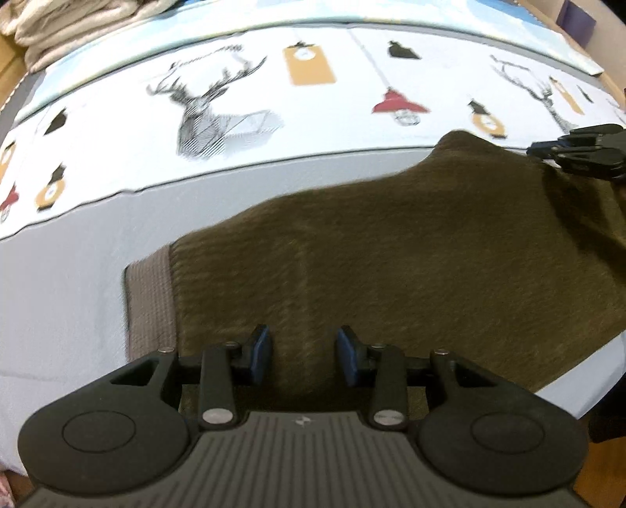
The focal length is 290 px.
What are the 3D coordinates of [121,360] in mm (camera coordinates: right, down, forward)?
(-166, 89, 214)

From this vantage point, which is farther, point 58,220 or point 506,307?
point 58,220

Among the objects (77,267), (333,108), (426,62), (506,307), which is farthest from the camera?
(426,62)

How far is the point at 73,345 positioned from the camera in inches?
8.49

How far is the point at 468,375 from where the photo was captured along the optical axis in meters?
0.079

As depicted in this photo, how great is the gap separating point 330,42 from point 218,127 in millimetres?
256

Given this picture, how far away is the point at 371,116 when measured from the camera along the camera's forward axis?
1.007 feet

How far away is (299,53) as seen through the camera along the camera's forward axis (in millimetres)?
358

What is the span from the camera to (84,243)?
0.828 feet

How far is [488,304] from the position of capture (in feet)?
0.691

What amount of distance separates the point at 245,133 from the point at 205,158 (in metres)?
0.052

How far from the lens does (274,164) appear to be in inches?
11.05

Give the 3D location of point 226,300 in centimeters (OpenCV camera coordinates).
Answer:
(-5.2, 2.6, 18.7)

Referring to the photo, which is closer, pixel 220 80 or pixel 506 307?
pixel 506 307

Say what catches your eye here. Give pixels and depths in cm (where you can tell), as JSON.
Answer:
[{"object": "printed bed cover", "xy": [234, 97], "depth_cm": 32.0}, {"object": "olive-brown pants", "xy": [411, 266]}]

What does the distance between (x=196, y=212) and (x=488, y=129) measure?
0.379 metres

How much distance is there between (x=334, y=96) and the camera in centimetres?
31.9

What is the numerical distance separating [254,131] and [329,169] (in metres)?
0.099
